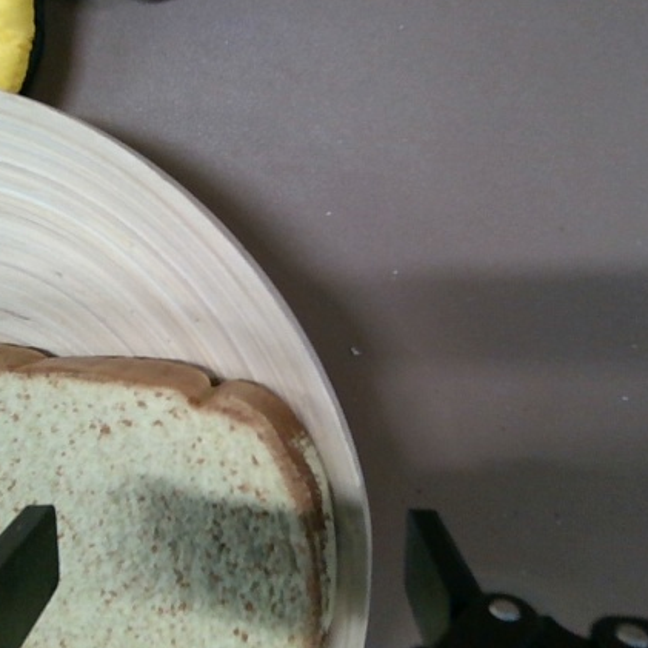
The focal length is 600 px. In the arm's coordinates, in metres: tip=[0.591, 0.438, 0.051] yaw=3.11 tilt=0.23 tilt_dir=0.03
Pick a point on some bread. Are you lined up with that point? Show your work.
Bread: pixel (185, 484)
Where the gripper would land: (237, 521)
Gap right in the image ≈ -0.016 m
Gap up in the image ≈ 0.007 m
Image right, in the arm's axes = (cos(yaw), sin(yaw)) = (cos(3.11), sin(3.11)) = (-1.000, 0.032)
Image up, in the arm's axes = (-sin(yaw), cos(yaw)) = (-0.032, -1.000)
Move = gap right × image right + gap up × image up = -0.016 × (-1.000, 0.032) + 0.007 × (-0.032, -1.000) = (0.016, -0.008) m
Goal = tip + move = (0.591, 0.438) + (0.016, -0.008) = (0.607, 0.430) m
Length of the move = √(0.016² + (-0.008)²) = 0.018 m
Lined up (within 0.02 m)? 0.018 < 0.02, so yes
